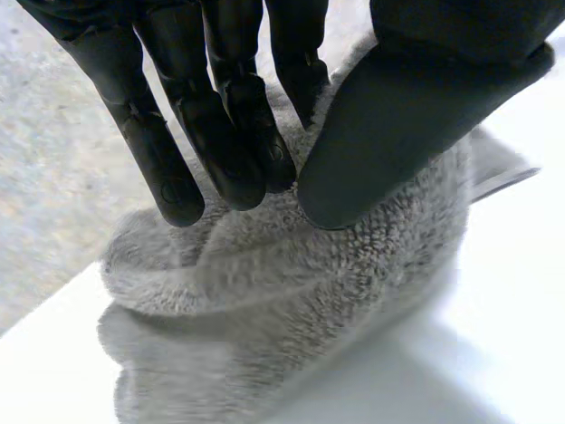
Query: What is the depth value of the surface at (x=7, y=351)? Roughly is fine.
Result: About 19 in.
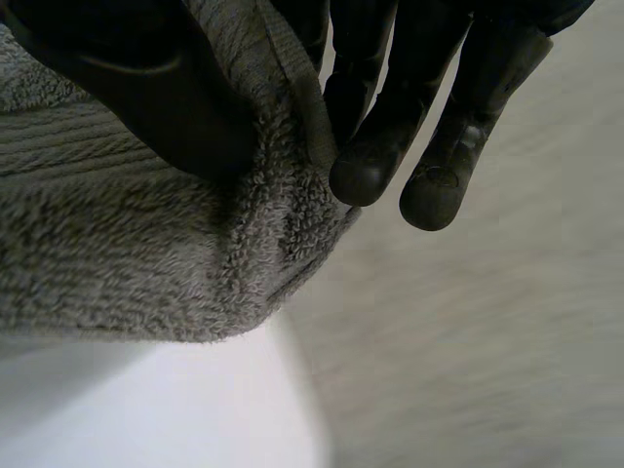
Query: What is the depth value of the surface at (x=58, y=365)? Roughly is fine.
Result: About 9 in.
